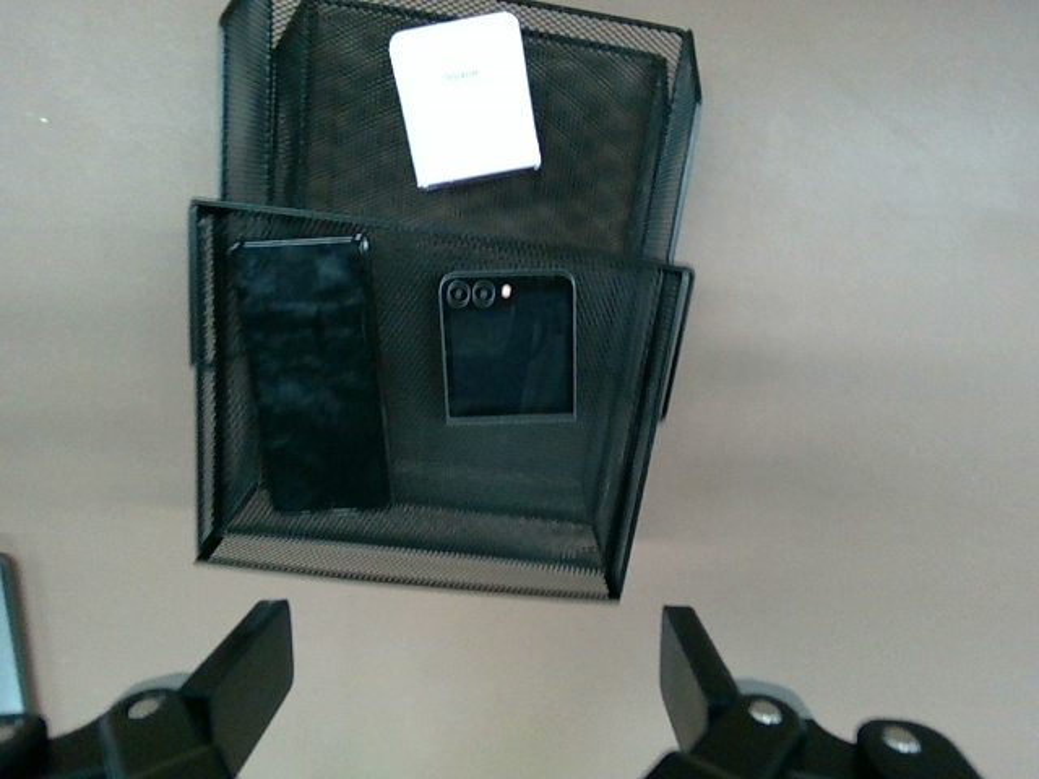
true width of the flip phone at (510, 346): 7.2 cm
width (the slab at (310, 370)): 7.2 cm
Distance (the slab at (310, 370), the flip phone at (510, 346)): 11.0 cm
the slab at (310, 370) maximum length: 15.5 cm
measured depth of the slab at (310, 370): 34.3 cm
